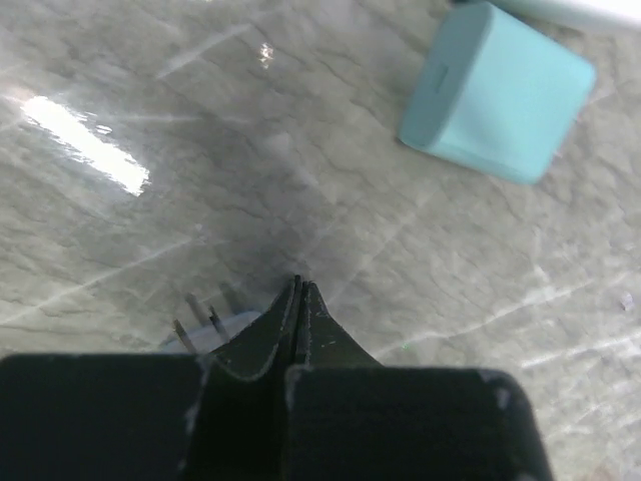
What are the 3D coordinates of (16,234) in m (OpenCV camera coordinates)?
(-0.094, -0.002, 0.120)

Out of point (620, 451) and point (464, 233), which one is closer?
point (464, 233)

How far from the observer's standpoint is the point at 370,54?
4.83 inches

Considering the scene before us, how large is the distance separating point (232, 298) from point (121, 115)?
72 mm

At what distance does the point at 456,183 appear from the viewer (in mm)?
151

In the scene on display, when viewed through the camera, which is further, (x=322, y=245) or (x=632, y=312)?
(x=632, y=312)

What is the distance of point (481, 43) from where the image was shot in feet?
0.342

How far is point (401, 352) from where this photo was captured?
0.603 feet

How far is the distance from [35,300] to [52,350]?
0.022m

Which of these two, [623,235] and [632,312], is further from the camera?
[632,312]

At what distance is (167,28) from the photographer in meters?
0.107

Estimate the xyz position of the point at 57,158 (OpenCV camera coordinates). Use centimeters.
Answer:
(-7.7, -2.5, 11.4)

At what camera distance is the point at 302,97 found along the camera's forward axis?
123 millimetres

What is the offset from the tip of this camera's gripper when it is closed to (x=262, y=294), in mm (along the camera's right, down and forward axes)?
(-16, 2, 2)

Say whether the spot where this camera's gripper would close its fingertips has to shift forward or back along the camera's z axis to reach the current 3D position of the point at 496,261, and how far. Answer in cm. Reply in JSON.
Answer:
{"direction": "forward", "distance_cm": 2.4}

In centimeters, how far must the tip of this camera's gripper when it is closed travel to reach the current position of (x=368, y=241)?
3.1

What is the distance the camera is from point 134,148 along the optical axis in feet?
0.387

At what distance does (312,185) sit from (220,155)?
33mm

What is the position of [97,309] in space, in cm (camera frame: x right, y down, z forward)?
(-7.8, 2.3, 13.7)

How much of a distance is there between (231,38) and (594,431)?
0.320 m

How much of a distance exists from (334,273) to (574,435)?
227mm

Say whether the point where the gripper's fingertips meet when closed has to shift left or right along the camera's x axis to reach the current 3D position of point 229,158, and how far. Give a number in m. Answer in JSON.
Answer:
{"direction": "left", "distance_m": 0.023}

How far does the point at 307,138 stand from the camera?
130 millimetres

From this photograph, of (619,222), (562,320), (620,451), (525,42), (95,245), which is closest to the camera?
(525,42)

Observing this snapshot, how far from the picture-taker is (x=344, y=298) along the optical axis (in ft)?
0.530

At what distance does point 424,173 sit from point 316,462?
0.131m

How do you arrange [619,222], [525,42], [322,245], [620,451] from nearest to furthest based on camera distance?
1. [525,42]
2. [322,245]
3. [619,222]
4. [620,451]
